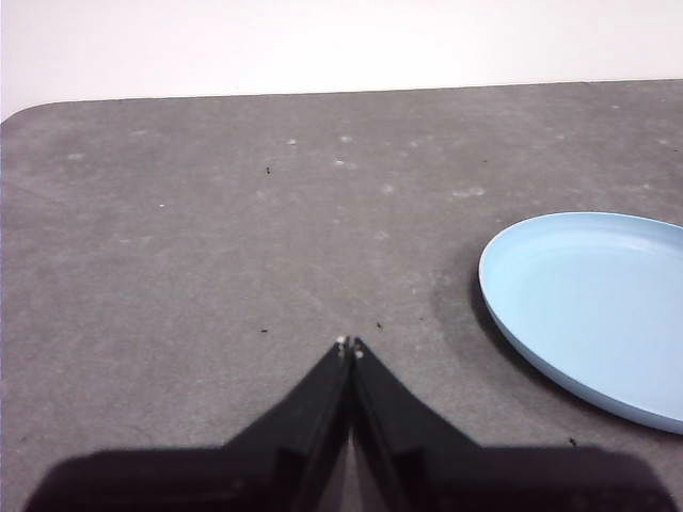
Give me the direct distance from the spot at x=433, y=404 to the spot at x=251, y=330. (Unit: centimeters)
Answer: 12.0
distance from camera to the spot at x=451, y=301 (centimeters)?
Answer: 32.9
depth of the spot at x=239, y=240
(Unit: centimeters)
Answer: 39.0
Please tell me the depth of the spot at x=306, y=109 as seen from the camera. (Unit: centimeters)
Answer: 66.6
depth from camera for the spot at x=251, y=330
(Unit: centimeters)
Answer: 30.4
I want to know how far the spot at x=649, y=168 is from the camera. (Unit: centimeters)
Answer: 50.6
